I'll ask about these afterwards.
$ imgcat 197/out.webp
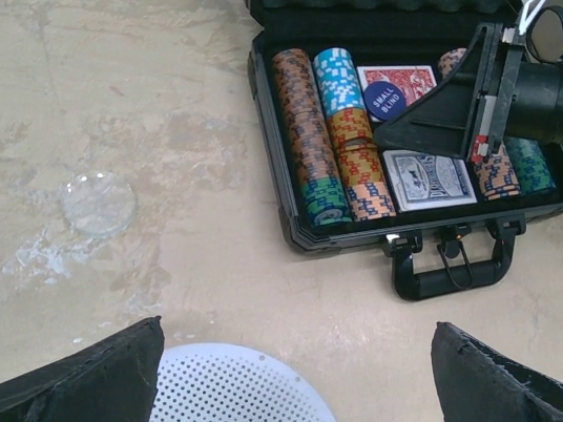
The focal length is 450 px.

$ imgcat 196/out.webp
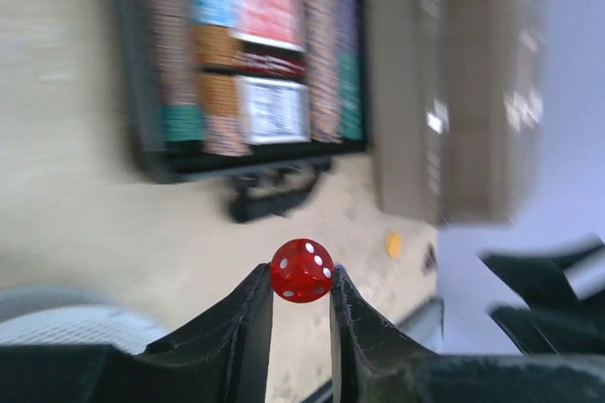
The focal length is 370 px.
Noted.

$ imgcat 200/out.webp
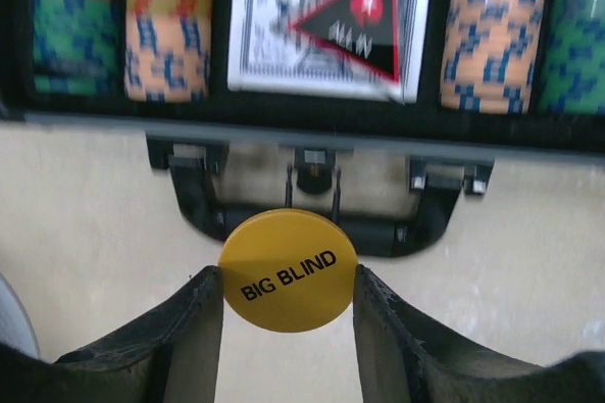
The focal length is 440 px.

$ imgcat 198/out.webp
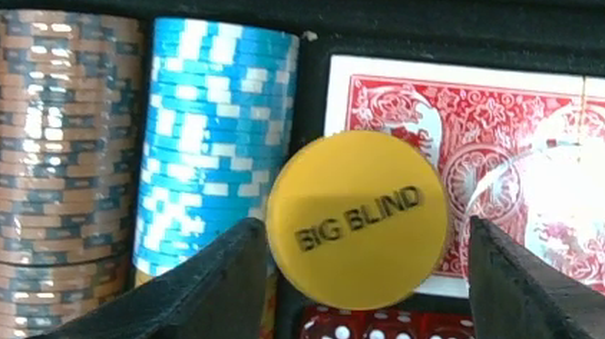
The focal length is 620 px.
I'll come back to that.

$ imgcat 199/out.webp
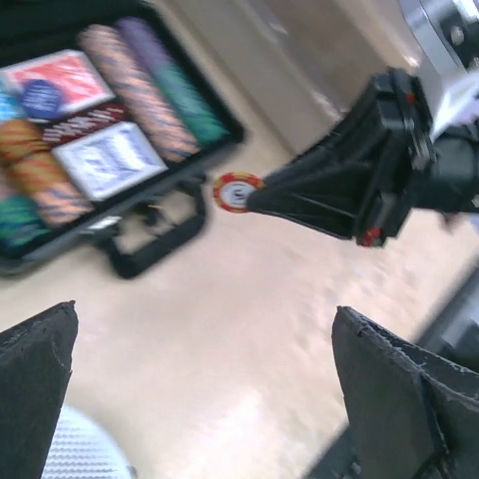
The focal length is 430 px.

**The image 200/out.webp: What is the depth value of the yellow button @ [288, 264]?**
about 13.9 centimeters

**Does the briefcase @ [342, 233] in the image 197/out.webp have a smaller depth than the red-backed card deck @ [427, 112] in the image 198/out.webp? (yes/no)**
no

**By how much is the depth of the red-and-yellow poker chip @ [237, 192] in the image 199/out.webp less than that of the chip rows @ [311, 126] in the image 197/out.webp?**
9.6 centimeters

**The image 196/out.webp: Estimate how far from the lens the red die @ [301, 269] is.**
about 12.8 centimeters

